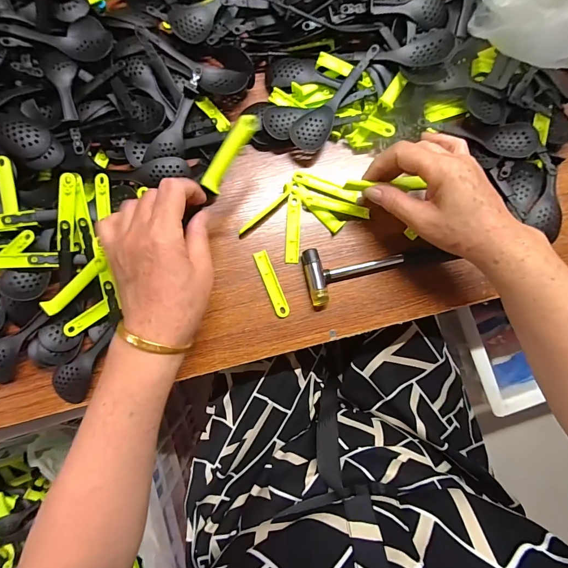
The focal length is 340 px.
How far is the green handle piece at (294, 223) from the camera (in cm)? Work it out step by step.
Endpoints: (294, 193), (291, 264)
True size ≈ 8.0 cm
Size in the image = √((294 − 291)² + (264 − 193)²) = 71 px
Distance = focal length × true size ÷ size in the image = 340 × 8.0 ÷ 71 = 38.3 cm
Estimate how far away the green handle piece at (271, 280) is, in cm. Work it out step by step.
Endpoints: (258, 251), (285, 318)
True size ≈ 7.8 cm
Size in the image = √((285 − 258)² + (318 − 251)²) = 72 px
Distance = focal length × true size ÷ size in the image = 340 × 7.8 ÷ 72 = 36.8 cm
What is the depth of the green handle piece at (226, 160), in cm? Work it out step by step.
Endpoints: (253, 115), (205, 192)
True size ≈ 8.5 cm
Size in the image = √((253 − 205)² + (192 − 115)²) = 91 px
Distance = focal length × true size ÷ size in the image = 340 × 8.5 ÷ 91 = 31.8 cm
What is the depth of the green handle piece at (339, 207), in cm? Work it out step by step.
Endpoints: (302, 198), (369, 214)
True size ≈ 7.7 cm
Size in the image = √((369 − 302)² + (214 − 198)²) = 69 px
Distance = focal length × true size ÷ size in the image = 340 × 7.7 ÷ 69 = 37.9 cm
